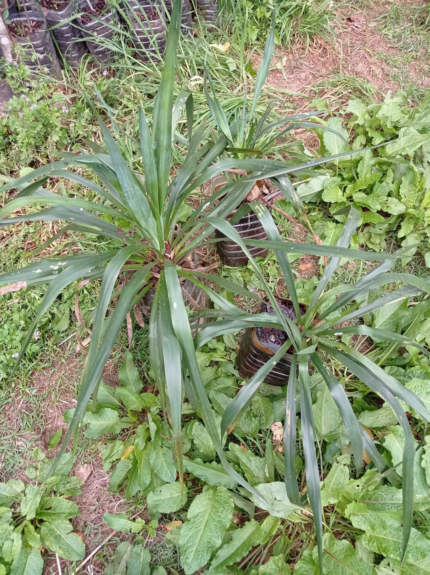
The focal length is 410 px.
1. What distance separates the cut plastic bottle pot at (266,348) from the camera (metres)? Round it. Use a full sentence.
From where the picture was taken, the cut plastic bottle pot at (266,348) is about 0.91 metres away.
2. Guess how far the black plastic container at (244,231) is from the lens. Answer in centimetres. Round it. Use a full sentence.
The black plastic container at (244,231) has a depth from the camera of 111 centimetres.
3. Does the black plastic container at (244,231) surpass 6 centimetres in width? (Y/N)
Y.
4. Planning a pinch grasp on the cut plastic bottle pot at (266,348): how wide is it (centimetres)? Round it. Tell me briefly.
The cut plastic bottle pot at (266,348) measures 12 centimetres across.
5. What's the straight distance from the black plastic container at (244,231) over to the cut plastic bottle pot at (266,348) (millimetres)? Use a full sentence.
Measured in 3D, the distance from the black plastic container at (244,231) to the cut plastic bottle pot at (266,348) is 348 millimetres.
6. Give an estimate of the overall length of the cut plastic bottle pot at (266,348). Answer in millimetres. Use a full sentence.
Along its longest axis, the cut plastic bottle pot at (266,348) measures 193 millimetres.
